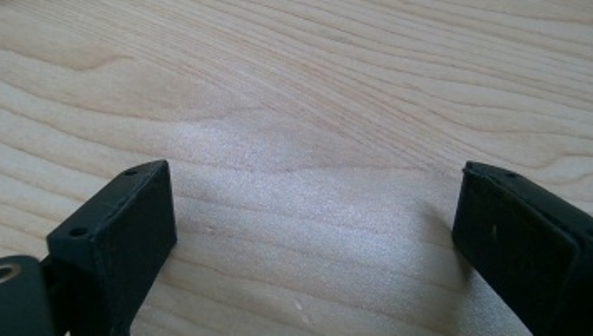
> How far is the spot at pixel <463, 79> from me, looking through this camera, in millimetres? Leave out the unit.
128
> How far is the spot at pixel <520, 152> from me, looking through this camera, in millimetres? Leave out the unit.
115
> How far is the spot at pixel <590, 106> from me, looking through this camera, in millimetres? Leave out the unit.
124
